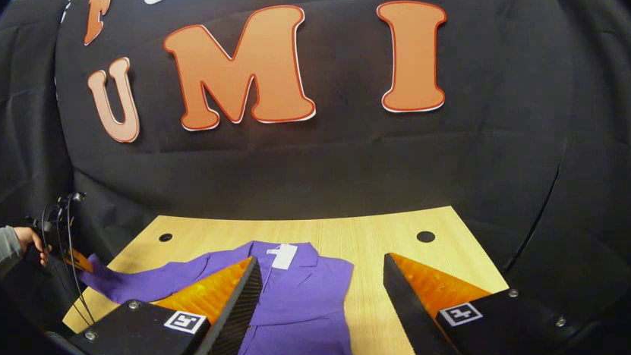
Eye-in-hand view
From the cardigan at pixel column 296, row 324 to pixel column 141, row 263 it is 53.5 cm.
Depth-wise, pixel column 455, row 87 exceeds the cardigan at pixel column 296, row 324 by 8.2 cm.
The distance from the camera to pixel column 237, row 247 is 66.4 cm.
In camera coordinates, pixel column 141, row 263 has a depth of 57.9 cm.
